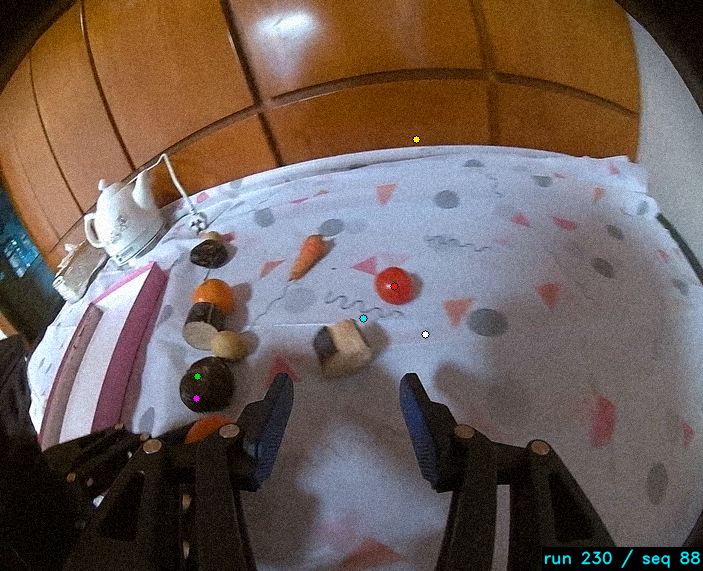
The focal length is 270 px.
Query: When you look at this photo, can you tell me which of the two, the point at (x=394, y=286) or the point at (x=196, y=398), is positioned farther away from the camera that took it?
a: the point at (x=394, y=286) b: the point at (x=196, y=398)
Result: a
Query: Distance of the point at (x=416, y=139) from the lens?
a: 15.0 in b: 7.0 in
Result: a
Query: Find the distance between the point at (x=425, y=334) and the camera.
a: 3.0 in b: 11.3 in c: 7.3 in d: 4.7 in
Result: c
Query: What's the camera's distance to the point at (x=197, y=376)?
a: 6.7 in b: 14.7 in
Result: a
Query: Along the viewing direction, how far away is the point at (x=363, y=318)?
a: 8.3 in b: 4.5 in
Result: a
